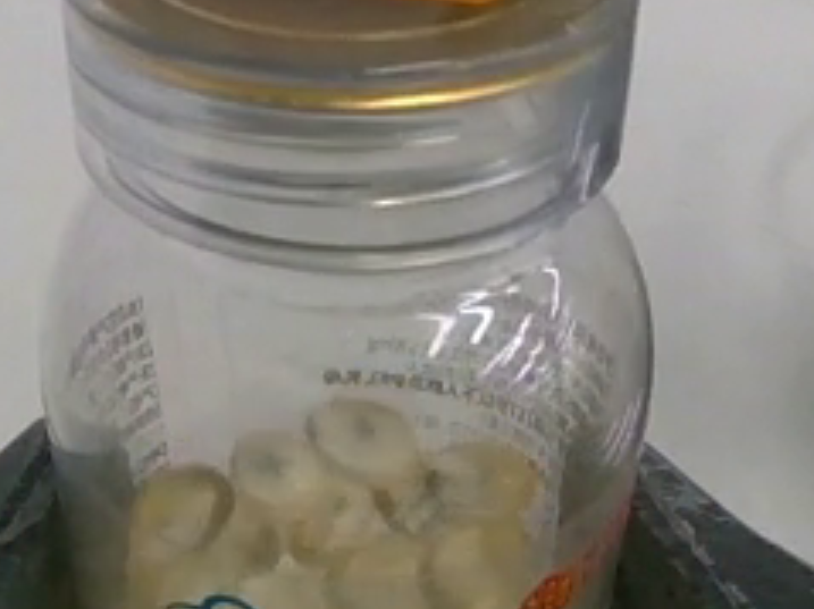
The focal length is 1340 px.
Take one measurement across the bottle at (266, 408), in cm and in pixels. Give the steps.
Real size: about 4.7 cm
Edge pixels: (49, 408), (645, 408)
Apparent size = 645 - 49 = 596 px
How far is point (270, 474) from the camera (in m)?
0.094
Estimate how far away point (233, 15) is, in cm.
8.2
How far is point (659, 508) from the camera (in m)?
0.113
